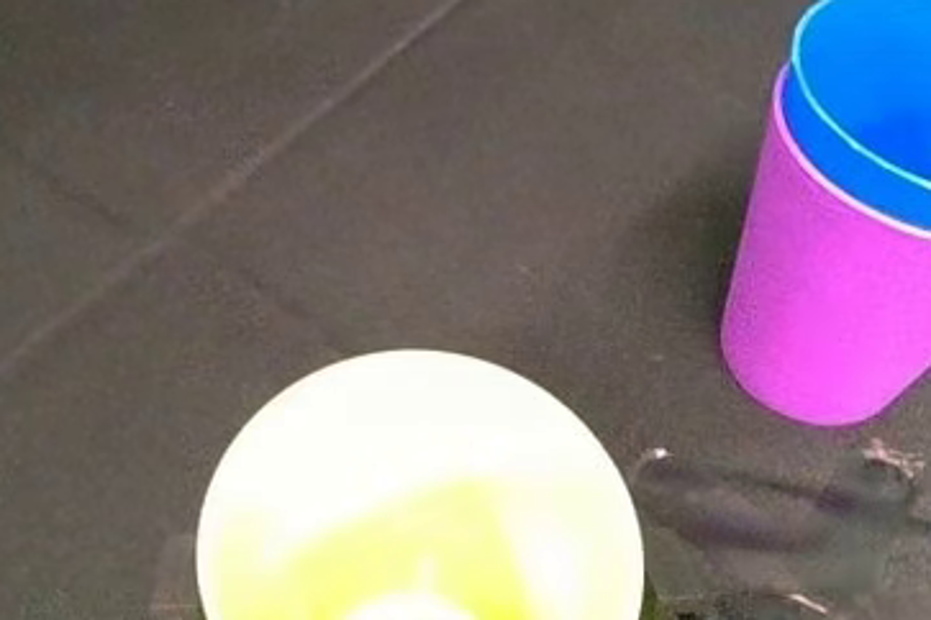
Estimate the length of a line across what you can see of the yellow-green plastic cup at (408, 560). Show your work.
Physical size ≈ 6.6 cm
Opposite edges: (197, 574), (640, 545)
Apparent size = sqrt((640 - 197)^2 + (574 - 545)^2) = 444 px
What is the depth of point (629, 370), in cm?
26.0
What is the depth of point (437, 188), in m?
0.30
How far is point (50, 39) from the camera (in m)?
0.35
